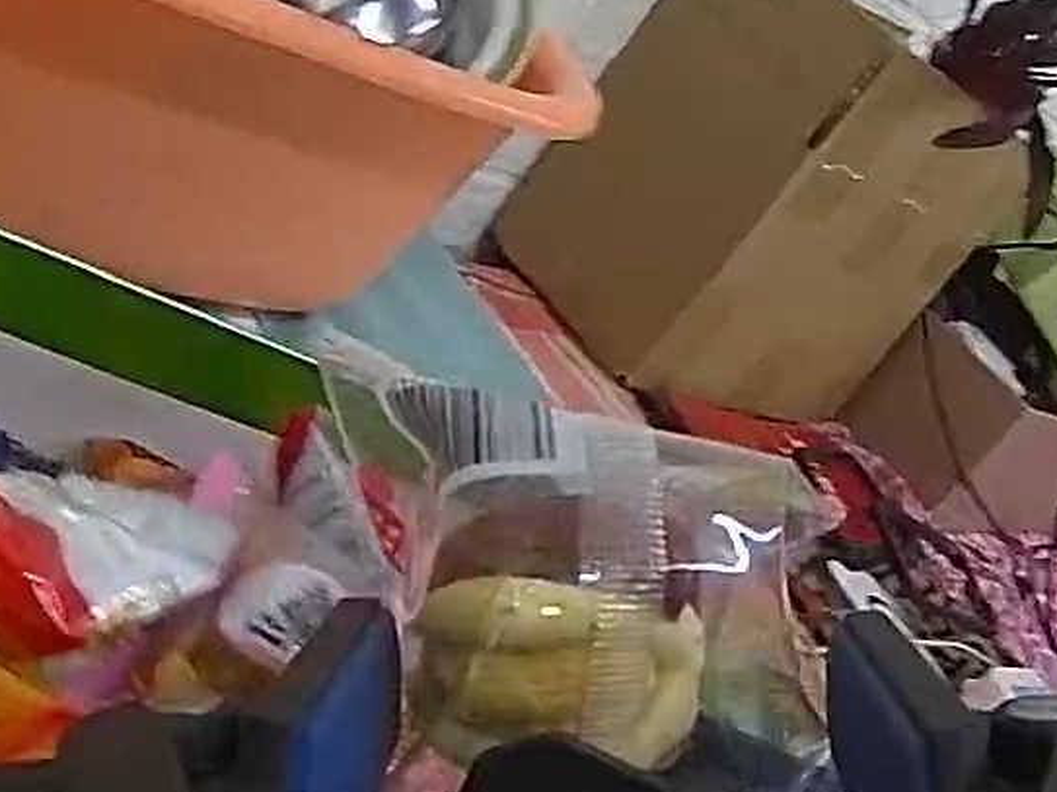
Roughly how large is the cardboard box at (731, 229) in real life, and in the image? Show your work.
Physical span ≈ 23.9 cm
Endpoints: (613, 371), (896, 34)
Span in the image = √((896 - 613)² + (371 - 34)²) = 440 px
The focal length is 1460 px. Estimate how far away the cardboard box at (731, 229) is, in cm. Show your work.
Depth = focal length · physical span / span in the image = 1460 · 23.9 / 440 = 79.3 cm
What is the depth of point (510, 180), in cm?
85.3
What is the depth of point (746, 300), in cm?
81.2
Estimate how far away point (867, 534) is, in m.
0.861
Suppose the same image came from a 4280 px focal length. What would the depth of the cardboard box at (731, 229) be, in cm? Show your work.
Depth = focal length · physical span / span in the image = 4280 · 23.9 / 440 = 232.5 cm
